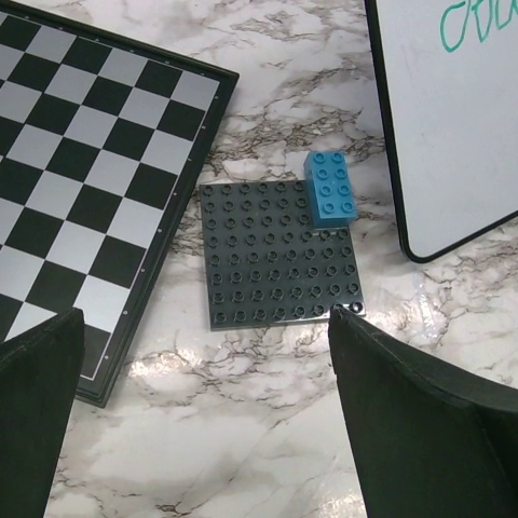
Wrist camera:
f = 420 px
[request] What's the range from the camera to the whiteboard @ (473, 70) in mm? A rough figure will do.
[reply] 301mm
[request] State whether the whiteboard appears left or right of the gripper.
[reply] right
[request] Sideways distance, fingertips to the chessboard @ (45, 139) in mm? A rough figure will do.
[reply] left 148mm
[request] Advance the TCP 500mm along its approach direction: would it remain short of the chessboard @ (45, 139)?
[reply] no
